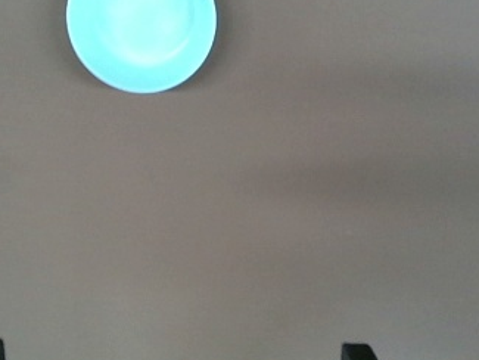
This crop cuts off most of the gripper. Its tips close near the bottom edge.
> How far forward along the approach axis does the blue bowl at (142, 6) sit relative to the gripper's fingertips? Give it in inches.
roughly 13.8 inches
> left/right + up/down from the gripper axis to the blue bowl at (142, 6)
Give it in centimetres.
left by 5.0 centimetres, up by 14.3 centimetres
